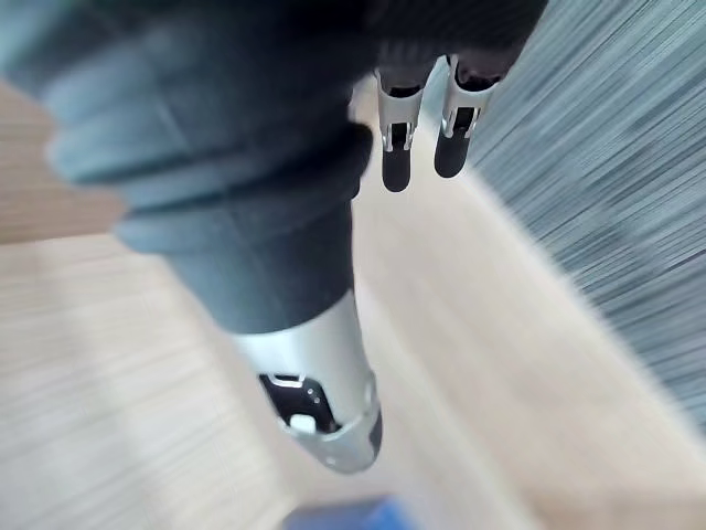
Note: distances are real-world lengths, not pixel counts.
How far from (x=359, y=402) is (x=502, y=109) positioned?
0.626 metres

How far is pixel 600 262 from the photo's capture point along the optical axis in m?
0.517

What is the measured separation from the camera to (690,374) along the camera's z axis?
47.4 cm

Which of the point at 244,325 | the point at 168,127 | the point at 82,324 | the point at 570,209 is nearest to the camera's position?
the point at 168,127

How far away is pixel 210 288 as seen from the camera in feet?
0.200

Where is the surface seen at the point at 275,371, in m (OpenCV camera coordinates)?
(-0.014, 0.020, 0.070)

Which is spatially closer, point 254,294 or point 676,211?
point 254,294

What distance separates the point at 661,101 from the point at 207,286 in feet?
2.070

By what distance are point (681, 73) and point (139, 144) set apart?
0.643 metres

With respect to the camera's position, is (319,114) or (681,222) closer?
(319,114)

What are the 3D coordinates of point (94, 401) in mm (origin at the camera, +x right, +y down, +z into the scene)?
(-306, 152, 410)

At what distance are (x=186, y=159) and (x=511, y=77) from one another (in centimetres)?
65.0

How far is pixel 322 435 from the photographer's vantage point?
0.087m

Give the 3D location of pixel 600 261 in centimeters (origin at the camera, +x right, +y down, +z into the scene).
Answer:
(40.0, -2.6, 51.7)

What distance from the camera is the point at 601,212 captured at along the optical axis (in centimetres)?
50.3

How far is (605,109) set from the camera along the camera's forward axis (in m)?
0.474

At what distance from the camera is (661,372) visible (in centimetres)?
49.5

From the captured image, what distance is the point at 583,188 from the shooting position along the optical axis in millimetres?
511

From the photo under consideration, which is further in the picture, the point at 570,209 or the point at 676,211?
the point at 570,209

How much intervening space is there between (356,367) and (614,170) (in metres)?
0.591

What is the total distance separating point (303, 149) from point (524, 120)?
0.623 meters

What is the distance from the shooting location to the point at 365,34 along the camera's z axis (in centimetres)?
5.0

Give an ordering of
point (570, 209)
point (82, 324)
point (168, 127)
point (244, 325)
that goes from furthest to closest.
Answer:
1. point (570, 209)
2. point (82, 324)
3. point (244, 325)
4. point (168, 127)
